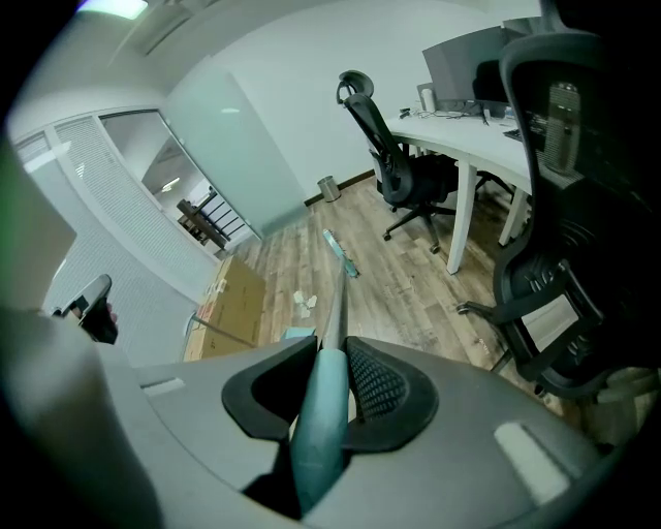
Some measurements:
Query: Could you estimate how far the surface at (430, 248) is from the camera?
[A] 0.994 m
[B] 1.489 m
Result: [A] 0.994 m
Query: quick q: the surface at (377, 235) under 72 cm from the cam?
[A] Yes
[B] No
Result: [B] No
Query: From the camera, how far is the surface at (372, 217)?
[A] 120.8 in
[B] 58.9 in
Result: [B] 58.9 in
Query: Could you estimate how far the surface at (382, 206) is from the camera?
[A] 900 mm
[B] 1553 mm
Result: [B] 1553 mm
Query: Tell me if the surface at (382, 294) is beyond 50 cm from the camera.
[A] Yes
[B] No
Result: [A] Yes
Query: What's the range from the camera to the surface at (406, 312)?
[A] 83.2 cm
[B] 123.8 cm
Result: [A] 83.2 cm
